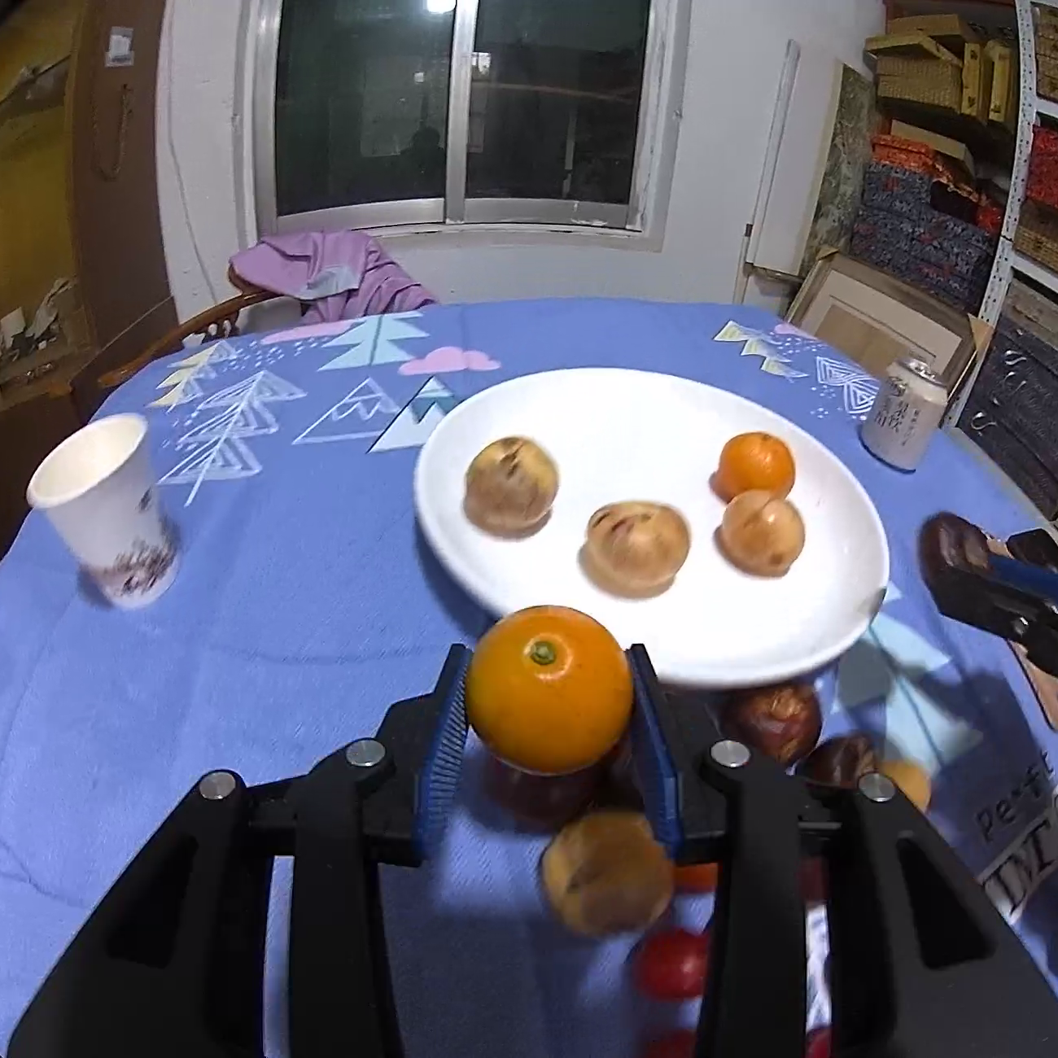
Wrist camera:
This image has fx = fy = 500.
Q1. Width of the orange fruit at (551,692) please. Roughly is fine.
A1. 0.04 m

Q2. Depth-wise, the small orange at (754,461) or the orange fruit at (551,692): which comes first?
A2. The orange fruit

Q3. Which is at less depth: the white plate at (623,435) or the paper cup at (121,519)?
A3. The paper cup

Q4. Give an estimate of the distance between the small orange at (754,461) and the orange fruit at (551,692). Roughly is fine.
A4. 0.22 m

